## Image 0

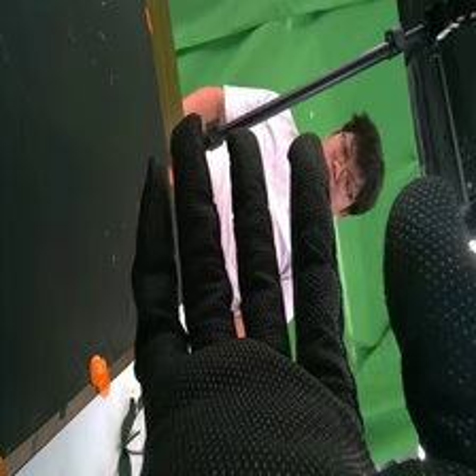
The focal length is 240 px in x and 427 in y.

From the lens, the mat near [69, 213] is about 17.6 centimetres away.
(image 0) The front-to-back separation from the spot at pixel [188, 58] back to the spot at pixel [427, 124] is 116.9 centimetres.
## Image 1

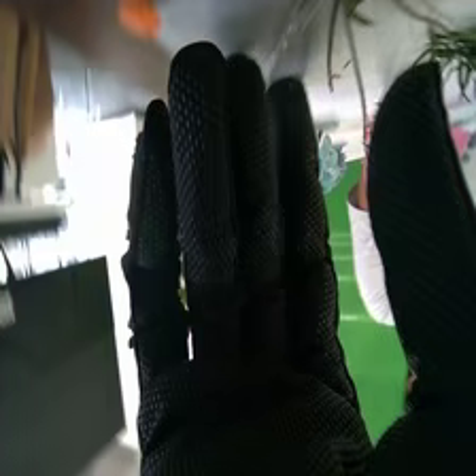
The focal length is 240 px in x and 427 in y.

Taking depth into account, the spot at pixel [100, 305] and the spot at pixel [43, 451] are 25.5 centimetres apart.
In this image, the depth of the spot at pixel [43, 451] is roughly 64.3 centimetres.
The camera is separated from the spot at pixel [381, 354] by 135.8 centimetres.
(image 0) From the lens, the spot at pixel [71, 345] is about 16.1 centimetres away.
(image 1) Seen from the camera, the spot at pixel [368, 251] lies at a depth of 78.1 centimetres.
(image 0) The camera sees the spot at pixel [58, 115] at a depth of 18.0 centimetres.
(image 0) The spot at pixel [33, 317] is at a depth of 13.9 centimetres.
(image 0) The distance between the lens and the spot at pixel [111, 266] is 21.4 centimetres.
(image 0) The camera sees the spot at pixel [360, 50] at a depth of 132.6 centimetres.
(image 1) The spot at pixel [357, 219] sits 77.0 centimetres from the camera.
